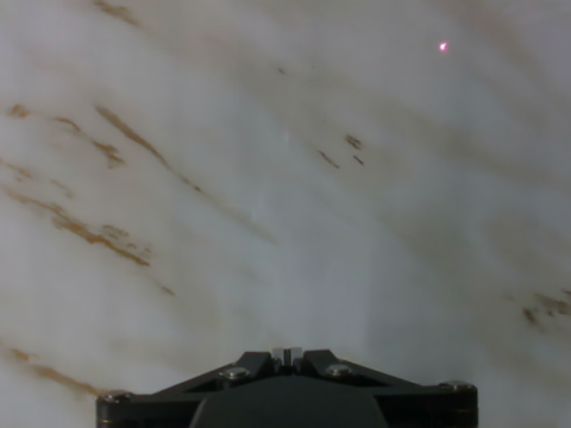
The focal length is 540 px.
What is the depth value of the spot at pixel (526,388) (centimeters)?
~32 cm

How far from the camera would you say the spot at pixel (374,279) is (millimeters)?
~309 mm

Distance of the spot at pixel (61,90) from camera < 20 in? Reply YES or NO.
YES

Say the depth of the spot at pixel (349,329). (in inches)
~12 in

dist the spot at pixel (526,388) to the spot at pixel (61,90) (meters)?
~0.32 m

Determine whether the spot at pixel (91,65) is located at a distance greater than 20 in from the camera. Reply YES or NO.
NO

